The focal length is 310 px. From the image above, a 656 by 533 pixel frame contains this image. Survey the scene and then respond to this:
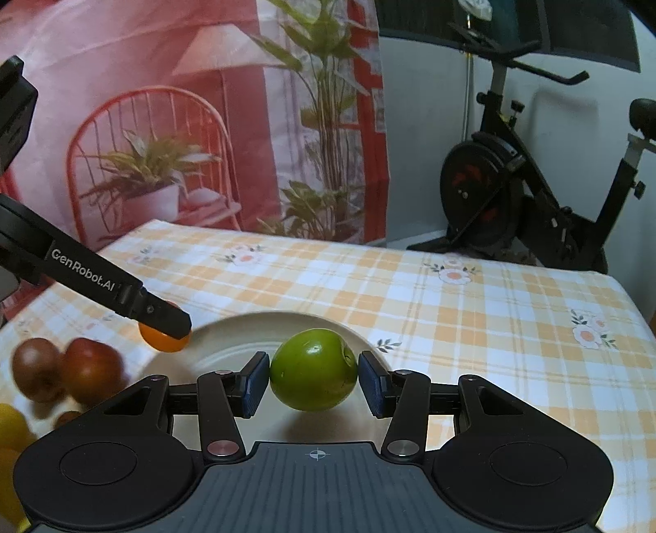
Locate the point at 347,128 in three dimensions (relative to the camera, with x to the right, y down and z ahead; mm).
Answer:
(95, -453, 794)

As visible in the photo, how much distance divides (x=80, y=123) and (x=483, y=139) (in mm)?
1275

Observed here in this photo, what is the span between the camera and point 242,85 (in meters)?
0.601

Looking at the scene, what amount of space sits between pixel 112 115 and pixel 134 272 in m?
0.394

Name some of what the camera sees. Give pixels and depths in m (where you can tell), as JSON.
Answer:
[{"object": "brown round fruit", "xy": [35, 369]}, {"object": "red apple", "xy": [92, 375], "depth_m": 0.182}]

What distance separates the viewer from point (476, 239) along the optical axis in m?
1.171

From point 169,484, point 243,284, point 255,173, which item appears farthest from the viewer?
point 255,173

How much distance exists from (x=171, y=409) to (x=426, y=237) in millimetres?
1524

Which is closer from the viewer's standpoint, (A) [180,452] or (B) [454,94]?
(A) [180,452]

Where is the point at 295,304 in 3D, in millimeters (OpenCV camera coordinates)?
(-19, 18, 310)

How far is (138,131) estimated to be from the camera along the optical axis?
53.0 cm

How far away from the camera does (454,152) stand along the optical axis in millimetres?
1125

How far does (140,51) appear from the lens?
43.4 centimetres

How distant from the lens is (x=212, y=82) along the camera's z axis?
1.841ft

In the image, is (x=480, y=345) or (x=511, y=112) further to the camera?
(x=511, y=112)

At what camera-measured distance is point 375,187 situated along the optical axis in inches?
36.70

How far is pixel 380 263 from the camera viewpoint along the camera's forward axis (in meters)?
0.364

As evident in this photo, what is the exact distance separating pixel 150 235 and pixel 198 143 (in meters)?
0.257
